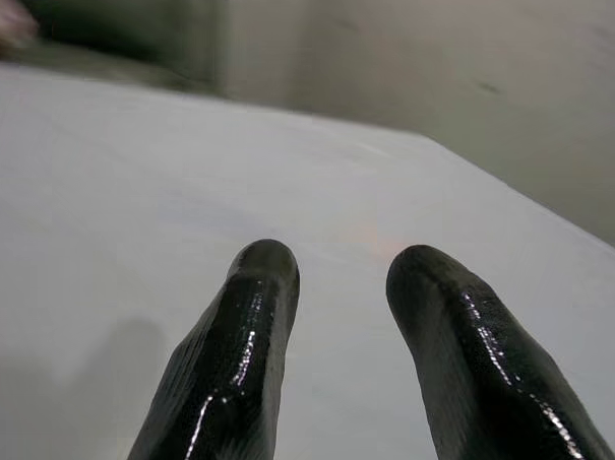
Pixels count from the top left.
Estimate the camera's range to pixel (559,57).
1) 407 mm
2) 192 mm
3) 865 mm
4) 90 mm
3

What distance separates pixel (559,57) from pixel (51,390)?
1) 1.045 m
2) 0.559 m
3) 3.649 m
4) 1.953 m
1

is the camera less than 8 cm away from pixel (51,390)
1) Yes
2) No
2

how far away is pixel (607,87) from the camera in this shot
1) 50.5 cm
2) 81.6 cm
2

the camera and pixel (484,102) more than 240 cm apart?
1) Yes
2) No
2

